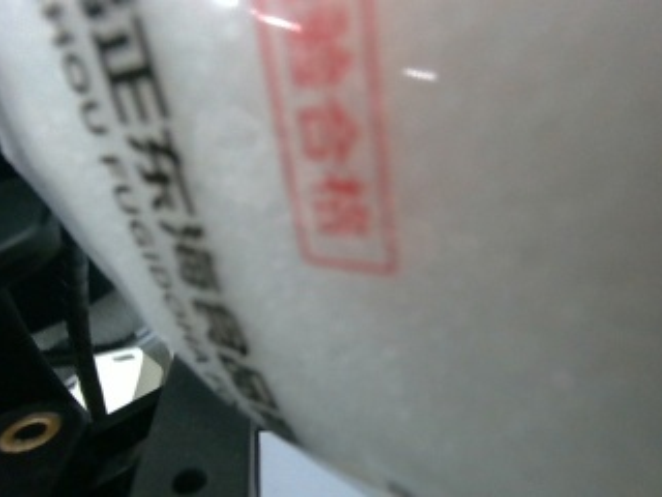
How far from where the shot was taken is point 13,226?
0.221 metres

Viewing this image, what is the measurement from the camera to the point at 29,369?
29.2 centimetres

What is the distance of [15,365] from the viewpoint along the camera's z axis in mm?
280

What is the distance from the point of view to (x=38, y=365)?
302mm

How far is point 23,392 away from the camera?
29.3 cm
